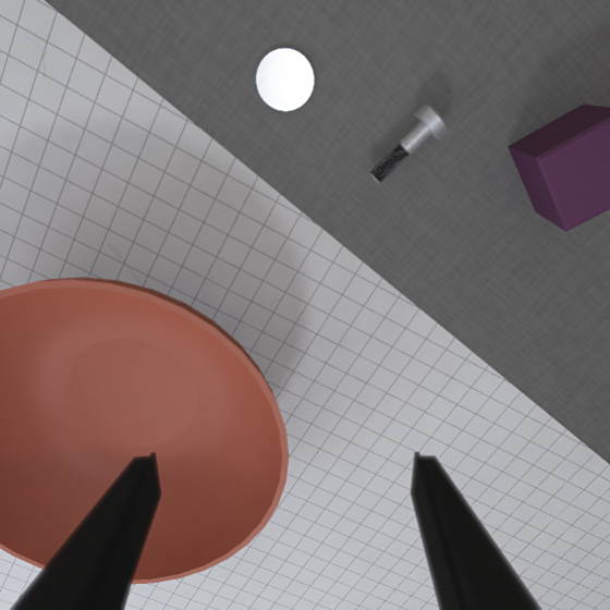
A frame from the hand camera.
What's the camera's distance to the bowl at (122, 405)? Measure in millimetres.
From where the picture was taken, the bowl at (122, 405) is about 285 mm away.

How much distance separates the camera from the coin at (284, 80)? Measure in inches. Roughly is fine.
From the lens, the coin at (284, 80) is about 9 in away.

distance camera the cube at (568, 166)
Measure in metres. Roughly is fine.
Looking through the camera, the cube at (568, 166) is about 0.20 m away.

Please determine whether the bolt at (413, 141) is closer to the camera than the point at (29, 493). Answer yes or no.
Yes

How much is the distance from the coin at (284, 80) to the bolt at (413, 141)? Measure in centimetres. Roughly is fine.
The Euclidean distance from the coin at (284, 80) to the bolt at (413, 141) measures 6 cm.

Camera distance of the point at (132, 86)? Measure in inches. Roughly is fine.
The distance between the lens and the point at (132, 86) is 9 in.

